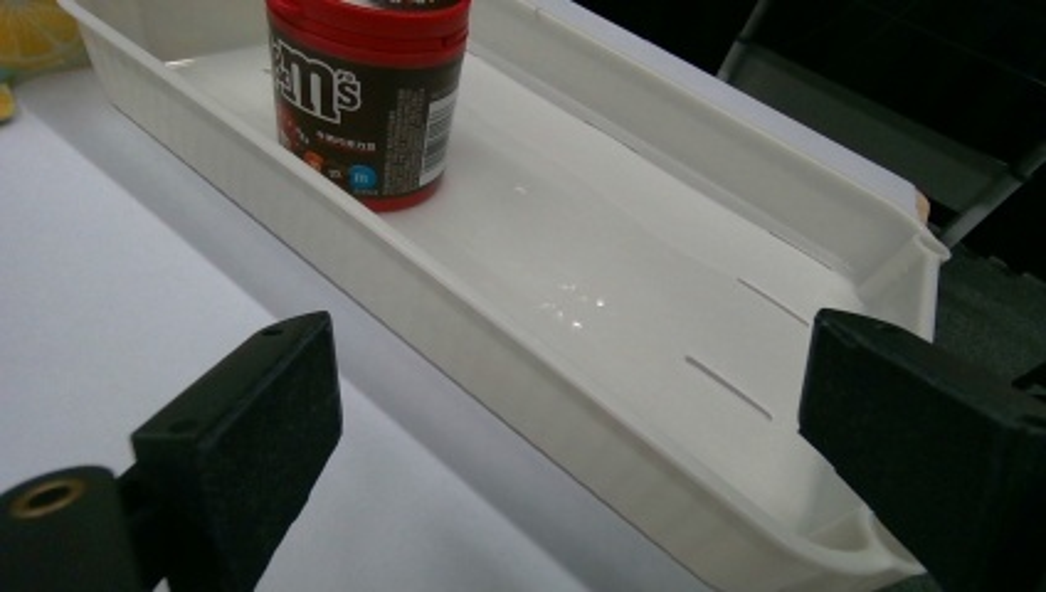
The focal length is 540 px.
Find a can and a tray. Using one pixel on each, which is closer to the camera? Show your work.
Can: at (368, 55), depth ≈ 16.0 cm
Tray: at (645, 228), depth ≈ 24.9 cm
Compare the depths: 16.0 < 24.9
Closer: can
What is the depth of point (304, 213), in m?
0.165
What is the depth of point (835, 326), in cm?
8.6
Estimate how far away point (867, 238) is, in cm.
25.5
